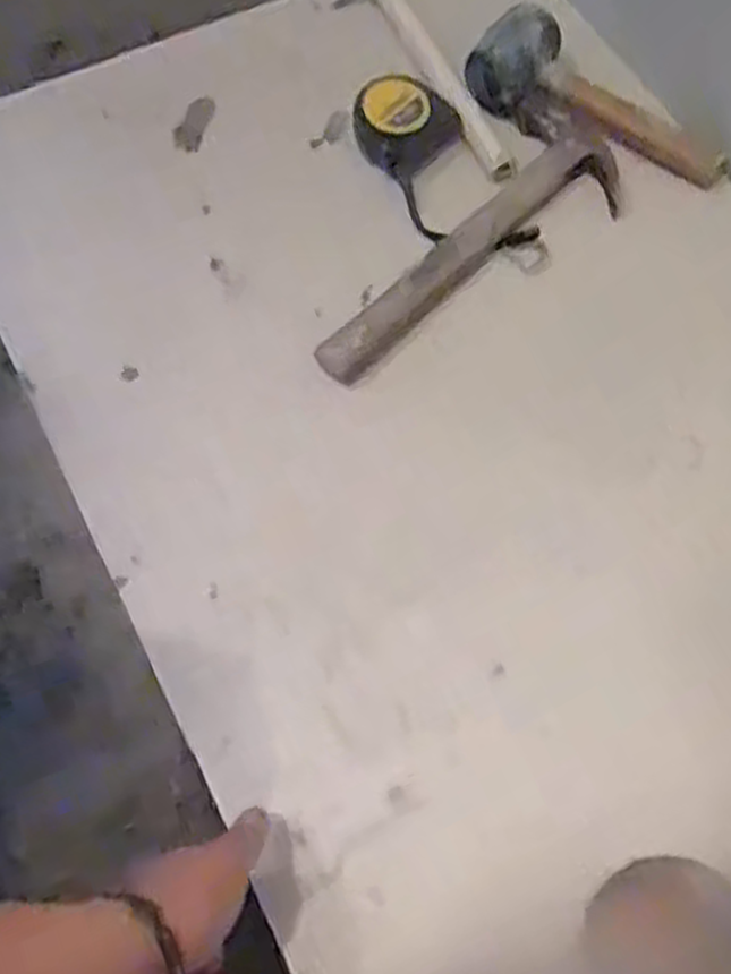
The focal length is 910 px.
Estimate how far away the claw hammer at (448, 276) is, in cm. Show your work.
Edge pixels: (313, 354), (616, 163)
Real size across the view ≈ 28.9 cm
Size in pixels = √((616 - 313)² + (354 - 163)²) = 358 px
Depth = focal length · real size / size in pixels = 910 · 28.9 / 358 = 73.5 cm
